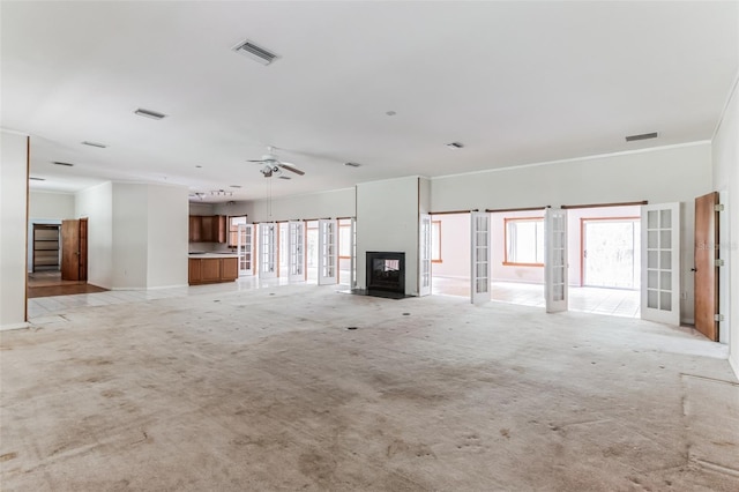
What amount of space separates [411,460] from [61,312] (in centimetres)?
753

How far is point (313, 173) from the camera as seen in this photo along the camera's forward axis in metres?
8.72

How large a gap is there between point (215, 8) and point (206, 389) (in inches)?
122

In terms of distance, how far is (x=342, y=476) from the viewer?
82.4 inches

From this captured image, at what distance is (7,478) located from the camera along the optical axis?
81.0 inches

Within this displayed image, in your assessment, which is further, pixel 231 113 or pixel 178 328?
pixel 178 328

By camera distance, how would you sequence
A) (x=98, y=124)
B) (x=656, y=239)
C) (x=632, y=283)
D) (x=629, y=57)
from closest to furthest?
(x=629, y=57)
(x=98, y=124)
(x=656, y=239)
(x=632, y=283)

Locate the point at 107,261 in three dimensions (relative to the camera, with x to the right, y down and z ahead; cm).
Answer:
(-721, 43, 1009)

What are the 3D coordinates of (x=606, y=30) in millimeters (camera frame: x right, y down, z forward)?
(1824, -1655, 2814)

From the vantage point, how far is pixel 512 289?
1054 centimetres

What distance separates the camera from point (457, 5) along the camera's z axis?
2514 millimetres

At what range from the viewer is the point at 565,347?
15.7ft

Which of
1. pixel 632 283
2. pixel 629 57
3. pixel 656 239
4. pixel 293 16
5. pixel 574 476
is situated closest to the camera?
pixel 574 476

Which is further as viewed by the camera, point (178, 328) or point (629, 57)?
point (178, 328)

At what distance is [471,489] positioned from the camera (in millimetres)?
1999

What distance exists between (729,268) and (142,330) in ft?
25.8

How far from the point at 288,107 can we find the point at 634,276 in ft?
37.6

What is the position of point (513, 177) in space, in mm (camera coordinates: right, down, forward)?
(3122, -1492, 7953)

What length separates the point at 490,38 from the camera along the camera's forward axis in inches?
115

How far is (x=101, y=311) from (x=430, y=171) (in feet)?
24.0

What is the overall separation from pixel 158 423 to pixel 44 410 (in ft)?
3.44

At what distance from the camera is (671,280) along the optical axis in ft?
20.2

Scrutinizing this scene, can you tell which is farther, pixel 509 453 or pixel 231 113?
pixel 231 113
